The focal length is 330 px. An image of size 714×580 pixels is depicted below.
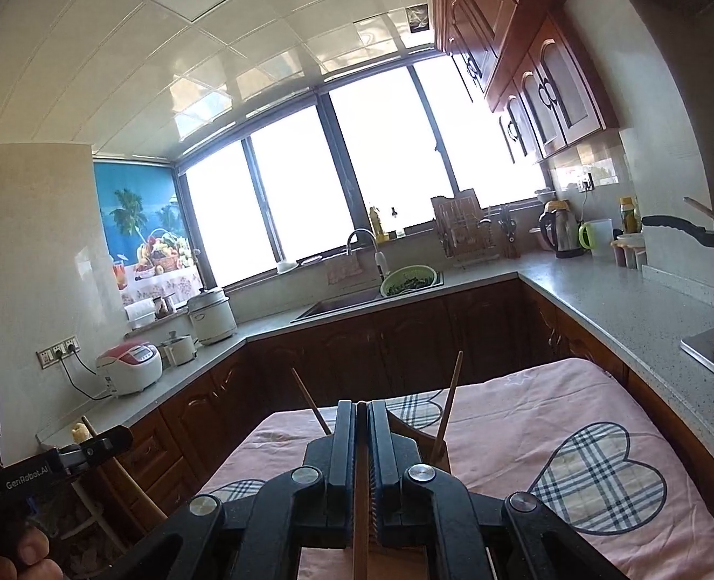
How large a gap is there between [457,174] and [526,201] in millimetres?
489

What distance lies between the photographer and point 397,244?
6.618ft

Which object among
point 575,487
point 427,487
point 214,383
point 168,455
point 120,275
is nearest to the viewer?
point 427,487

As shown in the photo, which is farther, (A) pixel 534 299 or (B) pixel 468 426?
(A) pixel 534 299

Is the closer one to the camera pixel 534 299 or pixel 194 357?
pixel 534 299

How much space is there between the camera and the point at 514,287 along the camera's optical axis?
137.5cm

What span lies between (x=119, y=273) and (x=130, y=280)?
0.311 ft

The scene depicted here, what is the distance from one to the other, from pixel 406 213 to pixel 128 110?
1.882 metres

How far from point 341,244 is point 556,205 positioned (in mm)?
1428

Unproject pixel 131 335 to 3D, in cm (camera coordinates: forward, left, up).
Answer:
(157.6, 129.5, -22.9)

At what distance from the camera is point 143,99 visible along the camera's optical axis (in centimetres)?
135.9

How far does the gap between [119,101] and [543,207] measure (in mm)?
2514

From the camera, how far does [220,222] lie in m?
2.503

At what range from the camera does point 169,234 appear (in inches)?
88.65

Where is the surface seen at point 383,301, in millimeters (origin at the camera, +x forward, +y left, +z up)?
(1561, -124, -54)

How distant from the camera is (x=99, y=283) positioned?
4.761ft

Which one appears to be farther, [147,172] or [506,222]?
[147,172]

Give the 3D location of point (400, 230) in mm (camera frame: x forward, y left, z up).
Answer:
(2046, -271, 374)

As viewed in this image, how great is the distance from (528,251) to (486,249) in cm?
25.9

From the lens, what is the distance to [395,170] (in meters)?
2.132

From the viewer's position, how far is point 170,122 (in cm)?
179.6

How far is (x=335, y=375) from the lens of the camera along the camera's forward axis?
167.2cm

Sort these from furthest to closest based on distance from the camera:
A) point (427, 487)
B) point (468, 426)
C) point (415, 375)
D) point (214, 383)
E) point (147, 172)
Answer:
point (147, 172)
point (415, 375)
point (214, 383)
point (468, 426)
point (427, 487)
